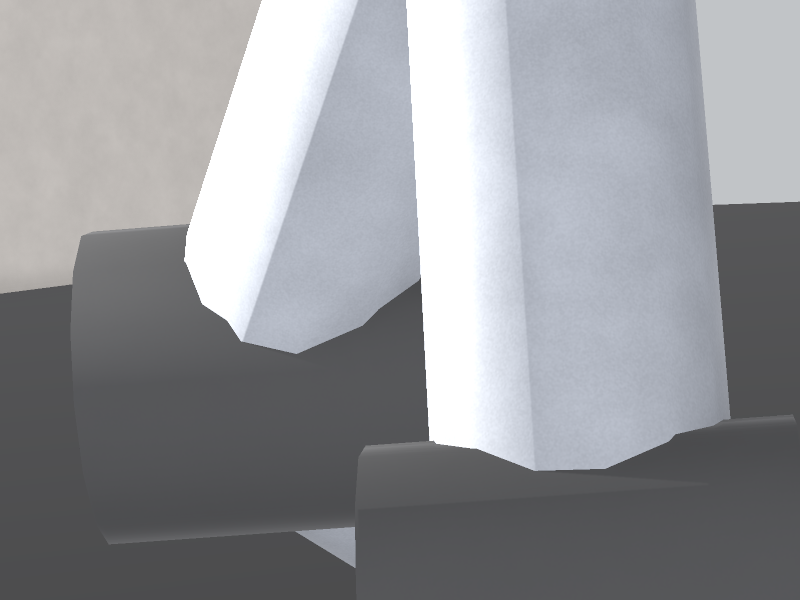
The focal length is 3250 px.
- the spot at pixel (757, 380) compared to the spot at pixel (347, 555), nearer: The spot at pixel (347, 555)
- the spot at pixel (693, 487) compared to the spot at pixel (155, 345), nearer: The spot at pixel (693, 487)
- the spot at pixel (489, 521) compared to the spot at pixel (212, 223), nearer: The spot at pixel (489, 521)
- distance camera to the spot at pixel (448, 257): 78 cm
